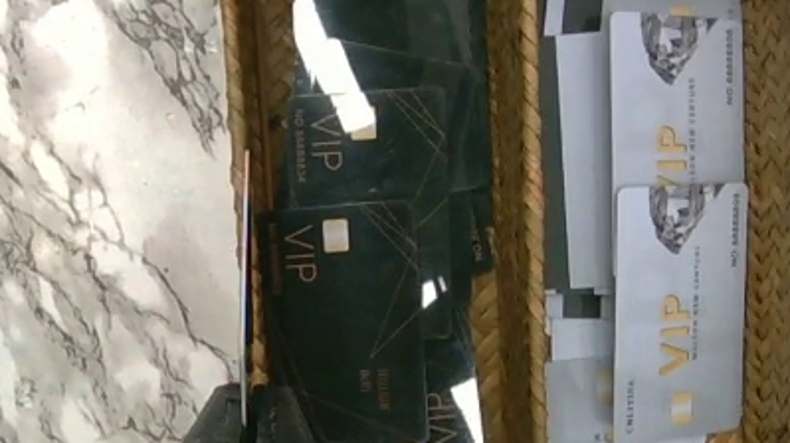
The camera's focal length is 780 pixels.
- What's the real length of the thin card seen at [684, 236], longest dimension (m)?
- 0.085 m
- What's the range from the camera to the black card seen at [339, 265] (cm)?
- 25.9 cm
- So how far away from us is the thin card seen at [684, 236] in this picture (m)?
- 0.254 m
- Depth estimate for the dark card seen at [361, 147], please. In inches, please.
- 10.3 in
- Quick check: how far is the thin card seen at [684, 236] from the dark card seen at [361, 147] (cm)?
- 11.0 cm
